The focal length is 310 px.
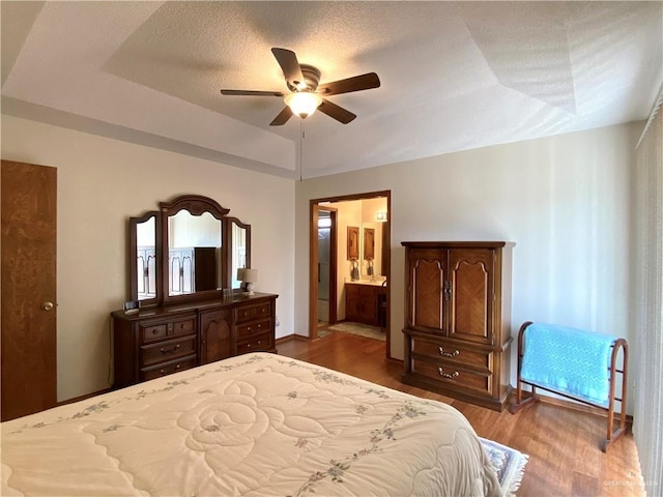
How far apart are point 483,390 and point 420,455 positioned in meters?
2.10

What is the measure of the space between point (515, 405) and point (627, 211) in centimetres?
187

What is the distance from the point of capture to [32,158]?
2584 mm

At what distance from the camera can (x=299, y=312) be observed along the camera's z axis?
4.88m

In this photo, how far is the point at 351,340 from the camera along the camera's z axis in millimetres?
4797

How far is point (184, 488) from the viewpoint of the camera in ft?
2.88

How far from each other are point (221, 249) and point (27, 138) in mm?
1971

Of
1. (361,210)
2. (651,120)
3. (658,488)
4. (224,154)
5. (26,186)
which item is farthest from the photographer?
(361,210)

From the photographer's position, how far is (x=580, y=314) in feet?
8.87

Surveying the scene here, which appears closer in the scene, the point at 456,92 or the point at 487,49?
the point at 487,49

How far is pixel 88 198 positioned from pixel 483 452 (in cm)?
356

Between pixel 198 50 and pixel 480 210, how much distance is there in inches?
113

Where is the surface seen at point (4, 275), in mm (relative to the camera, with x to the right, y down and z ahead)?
(-2375, 200, 2242)

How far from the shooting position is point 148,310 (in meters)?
3.09

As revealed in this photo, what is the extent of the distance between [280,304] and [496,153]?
3454mm

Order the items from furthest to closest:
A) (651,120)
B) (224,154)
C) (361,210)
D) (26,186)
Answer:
1. (361,210)
2. (224,154)
3. (26,186)
4. (651,120)

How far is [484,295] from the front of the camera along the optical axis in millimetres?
2760

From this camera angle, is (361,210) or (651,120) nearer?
(651,120)

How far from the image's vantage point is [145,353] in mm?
2789

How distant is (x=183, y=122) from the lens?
2922 mm

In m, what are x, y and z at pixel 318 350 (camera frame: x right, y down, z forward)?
(-0.18, 1.41, 4.28)

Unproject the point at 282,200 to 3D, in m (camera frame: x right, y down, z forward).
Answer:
(-0.75, -0.74, 4.73)

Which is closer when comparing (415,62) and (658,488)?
(658,488)
